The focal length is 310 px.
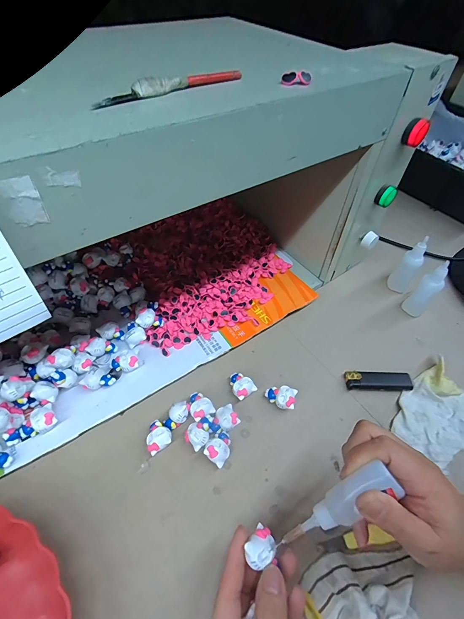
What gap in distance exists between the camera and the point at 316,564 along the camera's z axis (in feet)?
0.878

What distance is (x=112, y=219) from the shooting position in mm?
202

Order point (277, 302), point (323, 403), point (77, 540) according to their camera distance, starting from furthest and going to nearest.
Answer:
point (277, 302)
point (323, 403)
point (77, 540)

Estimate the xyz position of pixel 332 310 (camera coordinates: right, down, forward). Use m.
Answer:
(0.156, 0.001, 0.478)

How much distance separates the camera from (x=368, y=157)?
33.1 cm

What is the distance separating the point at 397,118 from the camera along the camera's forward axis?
309mm

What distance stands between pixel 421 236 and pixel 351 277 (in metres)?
0.304

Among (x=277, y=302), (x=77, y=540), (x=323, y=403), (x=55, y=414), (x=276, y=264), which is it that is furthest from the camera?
(x=276, y=264)

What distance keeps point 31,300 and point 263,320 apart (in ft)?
1.022

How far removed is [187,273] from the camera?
0.457 meters

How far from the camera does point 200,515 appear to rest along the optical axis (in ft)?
0.960

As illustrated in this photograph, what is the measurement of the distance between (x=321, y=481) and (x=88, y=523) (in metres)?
0.229

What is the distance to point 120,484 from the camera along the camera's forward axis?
0.308m

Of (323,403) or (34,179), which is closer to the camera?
(34,179)

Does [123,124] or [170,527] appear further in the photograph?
[170,527]

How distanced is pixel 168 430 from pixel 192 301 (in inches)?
6.91

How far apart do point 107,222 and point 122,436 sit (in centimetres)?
24.3

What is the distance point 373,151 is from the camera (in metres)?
0.330

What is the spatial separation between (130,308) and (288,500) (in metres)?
0.298

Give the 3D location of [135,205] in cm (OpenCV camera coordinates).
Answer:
(-6.4, -6.9, 20.5)

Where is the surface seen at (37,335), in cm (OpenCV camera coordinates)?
(-23.7, 3.2, 37.6)

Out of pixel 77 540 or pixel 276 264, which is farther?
pixel 276 264

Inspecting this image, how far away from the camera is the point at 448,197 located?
59.2 cm
